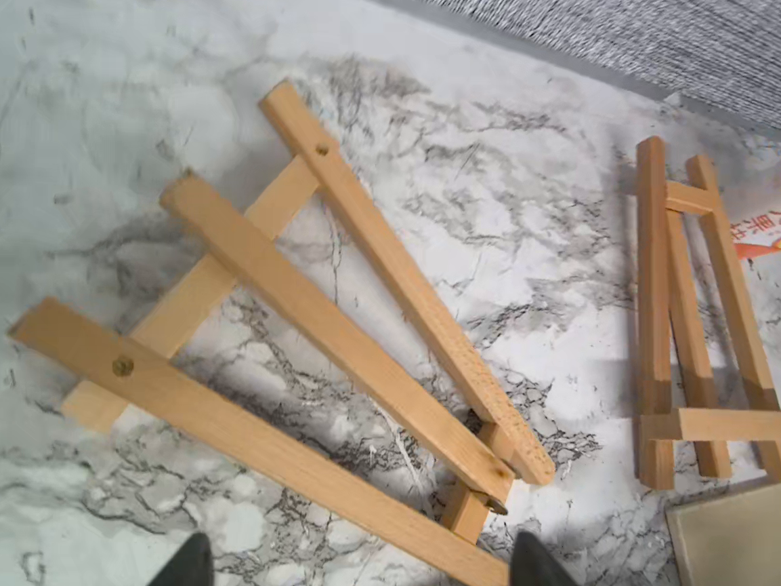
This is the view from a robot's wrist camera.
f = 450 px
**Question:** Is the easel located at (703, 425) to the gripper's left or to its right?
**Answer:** right

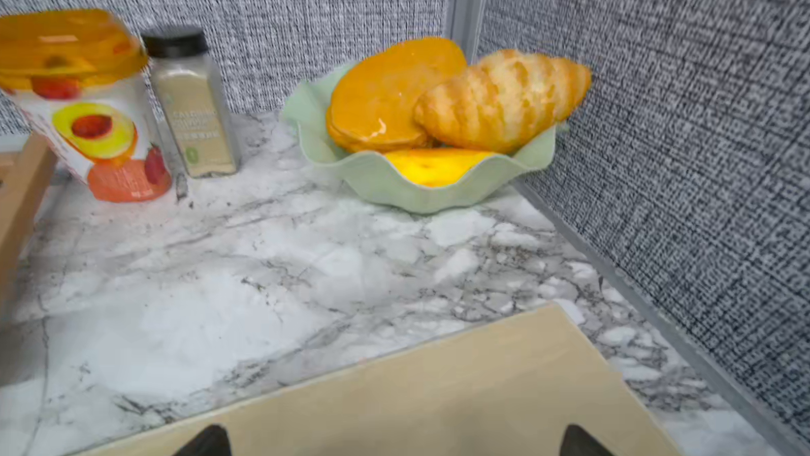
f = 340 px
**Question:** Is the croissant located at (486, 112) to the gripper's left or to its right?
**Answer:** right

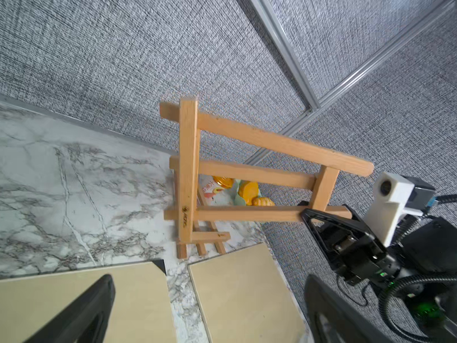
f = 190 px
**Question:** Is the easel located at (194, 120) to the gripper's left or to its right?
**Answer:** left

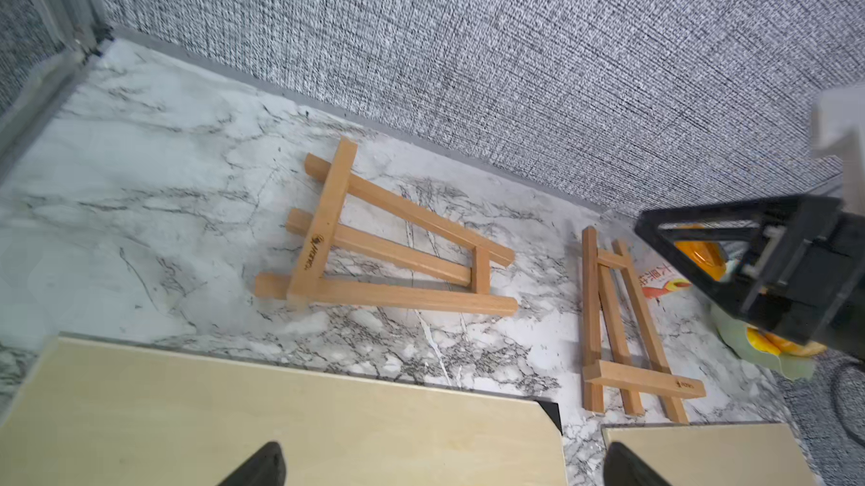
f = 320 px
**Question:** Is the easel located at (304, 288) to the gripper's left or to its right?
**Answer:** left

